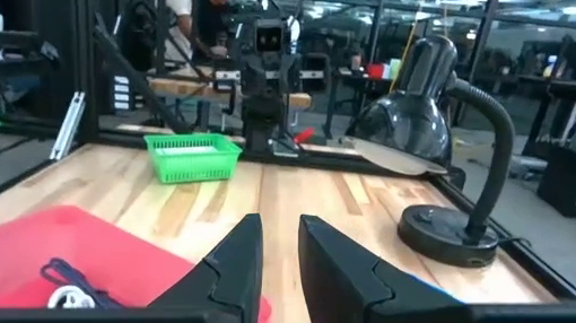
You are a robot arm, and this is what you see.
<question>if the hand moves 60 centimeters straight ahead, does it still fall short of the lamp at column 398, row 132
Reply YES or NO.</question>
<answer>NO</answer>
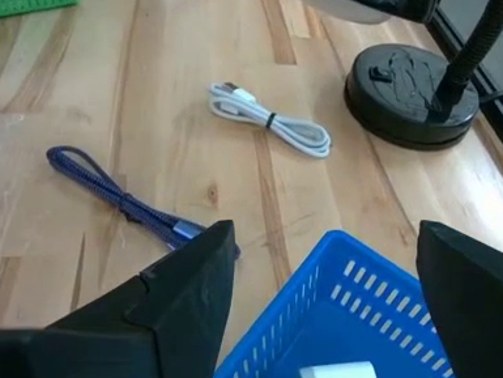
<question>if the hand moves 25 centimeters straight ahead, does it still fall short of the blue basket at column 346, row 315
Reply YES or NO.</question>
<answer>NO</answer>
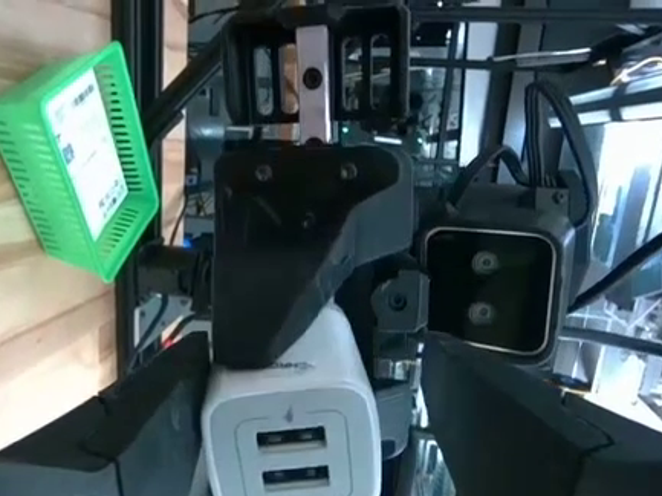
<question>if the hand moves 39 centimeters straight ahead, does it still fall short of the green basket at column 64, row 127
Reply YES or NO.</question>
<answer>NO</answer>
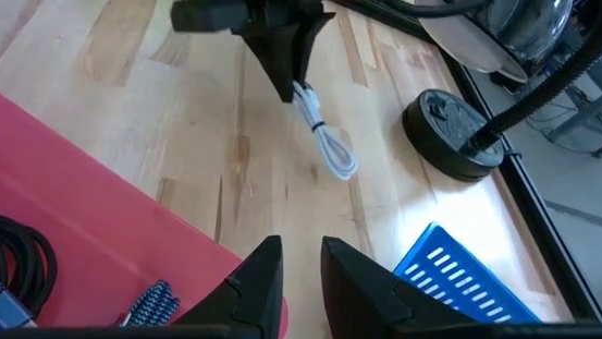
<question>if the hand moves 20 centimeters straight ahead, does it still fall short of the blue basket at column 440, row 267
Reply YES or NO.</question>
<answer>NO</answer>
